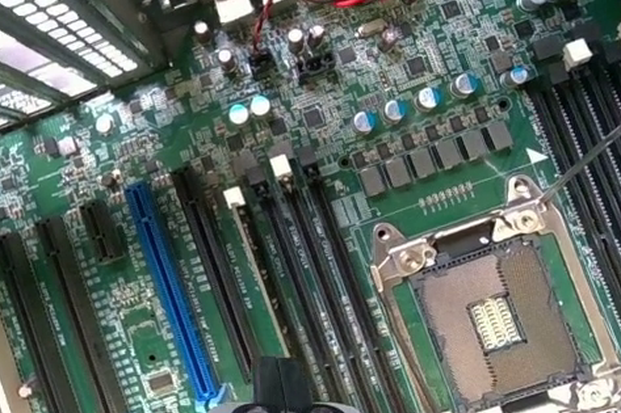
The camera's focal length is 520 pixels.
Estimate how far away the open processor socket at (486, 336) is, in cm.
19.9
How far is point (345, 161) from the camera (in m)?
0.209
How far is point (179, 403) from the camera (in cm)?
21.3
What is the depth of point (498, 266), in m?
0.200
